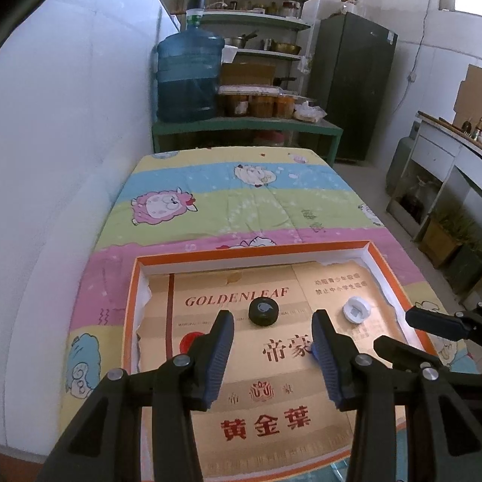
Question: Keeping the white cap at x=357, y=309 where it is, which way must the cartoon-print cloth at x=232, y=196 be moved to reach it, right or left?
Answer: right

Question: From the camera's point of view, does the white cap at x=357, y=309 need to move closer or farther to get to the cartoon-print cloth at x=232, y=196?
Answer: farther

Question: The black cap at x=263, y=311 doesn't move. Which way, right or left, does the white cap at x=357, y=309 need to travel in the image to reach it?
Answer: left

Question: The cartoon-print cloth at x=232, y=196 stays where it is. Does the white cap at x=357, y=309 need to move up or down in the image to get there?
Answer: up

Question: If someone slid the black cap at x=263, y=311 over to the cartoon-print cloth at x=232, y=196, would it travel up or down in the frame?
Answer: up

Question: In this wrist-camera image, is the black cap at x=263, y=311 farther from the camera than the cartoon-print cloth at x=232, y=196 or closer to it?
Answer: closer

